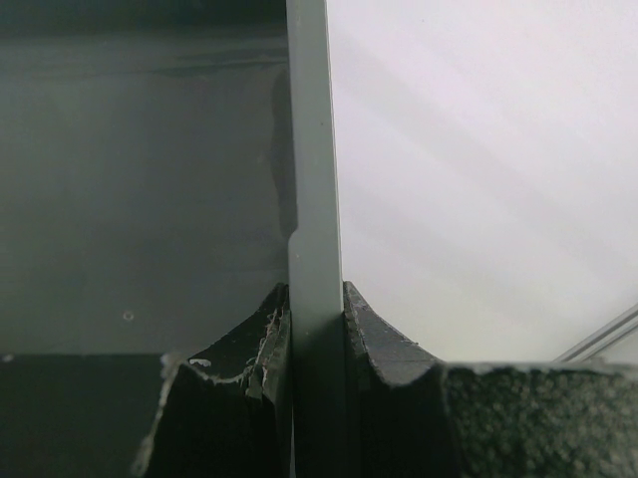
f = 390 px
Question: Given point (206,85) and point (618,243), return the one farther from the camera.
Answer: point (618,243)

Question: Given point (111,16) and point (402,303), return the one farther from the camera.
Answer: point (402,303)

Question: Given point (78,424) and point (304,378), return the one farther from the camera.
Answer: point (304,378)

